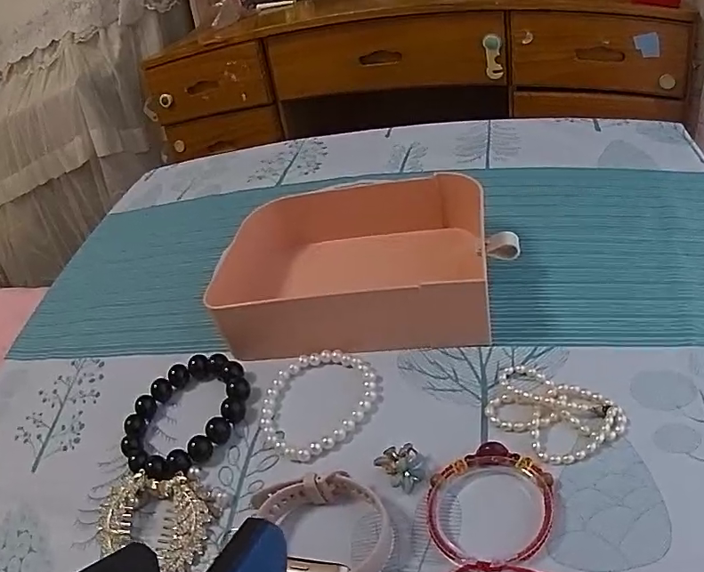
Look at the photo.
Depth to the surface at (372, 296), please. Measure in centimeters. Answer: 31
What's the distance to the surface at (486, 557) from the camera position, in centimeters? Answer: 23
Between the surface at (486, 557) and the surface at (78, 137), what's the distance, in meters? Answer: 1.77
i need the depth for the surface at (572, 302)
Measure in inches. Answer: 14
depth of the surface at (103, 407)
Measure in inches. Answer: 14
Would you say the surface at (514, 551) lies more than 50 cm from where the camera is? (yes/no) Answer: no
